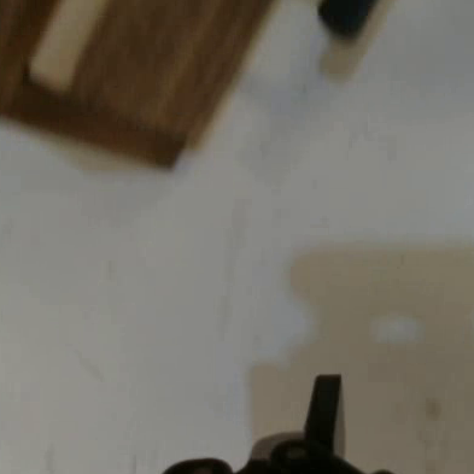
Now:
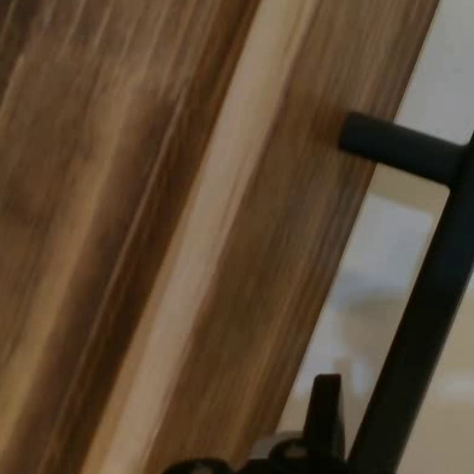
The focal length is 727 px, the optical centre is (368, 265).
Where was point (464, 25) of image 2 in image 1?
out of view
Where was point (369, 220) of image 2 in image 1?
out of view
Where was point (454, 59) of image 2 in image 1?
out of view
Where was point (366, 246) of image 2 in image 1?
out of view
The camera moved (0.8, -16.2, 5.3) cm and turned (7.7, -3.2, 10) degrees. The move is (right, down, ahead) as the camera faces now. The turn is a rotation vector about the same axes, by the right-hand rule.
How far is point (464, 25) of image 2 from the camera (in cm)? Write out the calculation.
In image 1: out of view, so can't triangulate
Depth by eye ≈ 30.7 cm
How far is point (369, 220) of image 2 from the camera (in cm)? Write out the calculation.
In image 1: out of view, so can't triangulate
Depth by eye ≈ 31.1 cm
